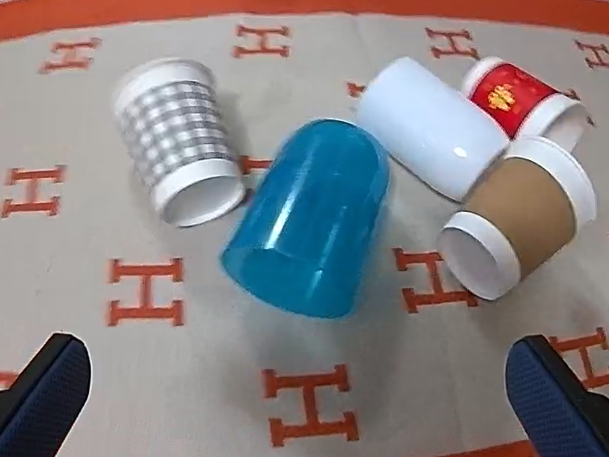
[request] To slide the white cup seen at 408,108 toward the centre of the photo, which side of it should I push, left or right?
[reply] right
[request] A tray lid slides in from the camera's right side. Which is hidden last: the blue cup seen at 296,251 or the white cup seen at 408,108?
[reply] the blue cup
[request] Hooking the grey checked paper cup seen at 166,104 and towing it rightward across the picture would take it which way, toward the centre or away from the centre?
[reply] toward the centre
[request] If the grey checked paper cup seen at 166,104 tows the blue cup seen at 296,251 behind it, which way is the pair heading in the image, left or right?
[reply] left
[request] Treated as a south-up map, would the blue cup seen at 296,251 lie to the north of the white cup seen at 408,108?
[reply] yes
